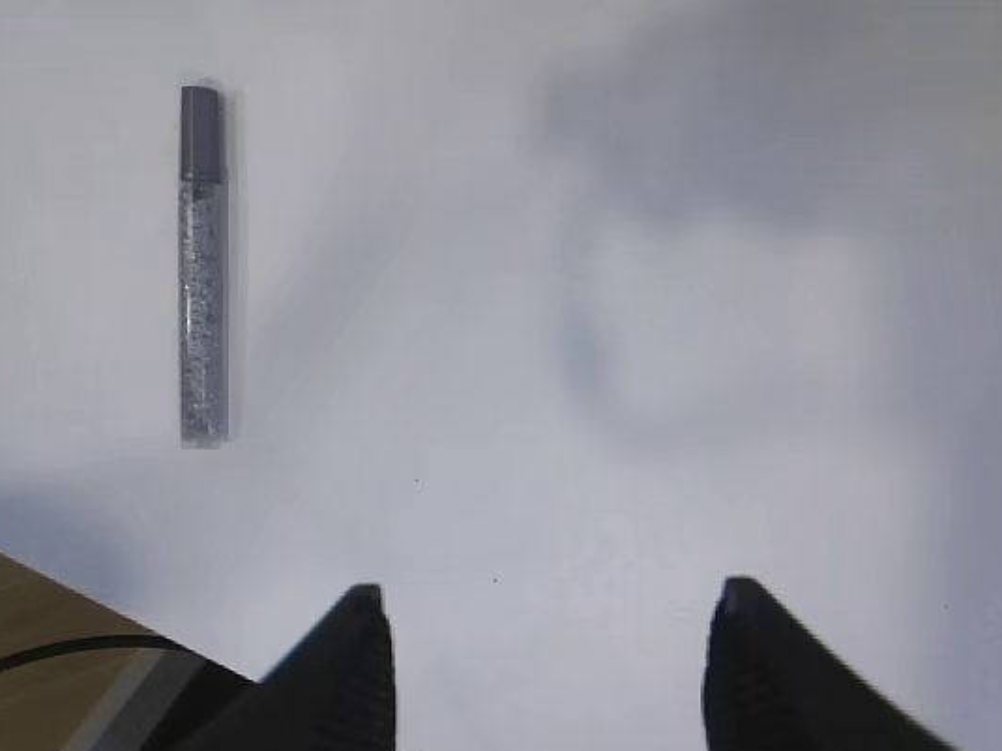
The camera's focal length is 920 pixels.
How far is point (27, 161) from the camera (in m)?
0.357
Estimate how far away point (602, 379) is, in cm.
32.8
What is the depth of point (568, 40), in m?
0.315
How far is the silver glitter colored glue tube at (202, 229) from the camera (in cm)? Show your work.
Physical size ≈ 13.1 cm
Endpoints: (202, 87), (202, 446)
Size in pixels = 446 − 87 = 359 px
Distance from the camera = focal length × physical size ÷ size in pixels = 920 × 13.1 ÷ 359 = 33.6 cm
